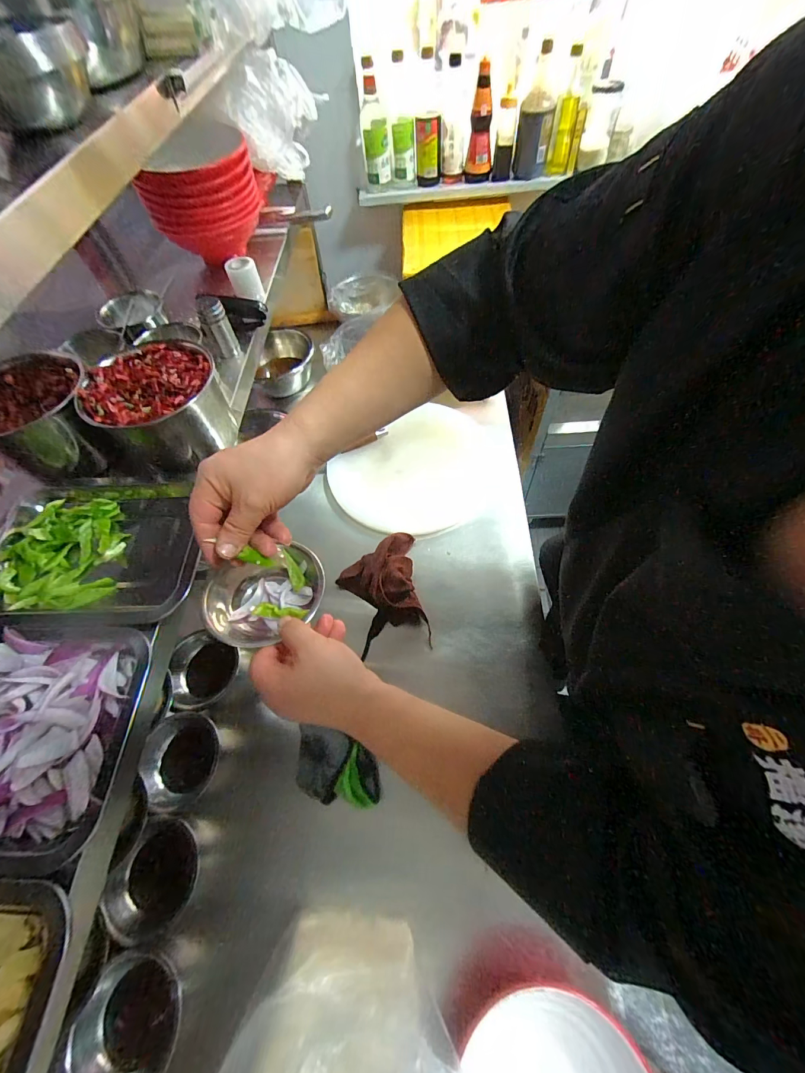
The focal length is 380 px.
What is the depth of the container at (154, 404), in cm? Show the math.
Opposite edges: (79, 418), (209, 353)
Actual span ~ 18.8 cm
Apparent span = sqrt((209 - 79)**2 + (418 - 353)**2) = 145 px
Distance from the camera = focal length * actual span / apparent span = 380 * 18.8 / 145 = 49.3 cm
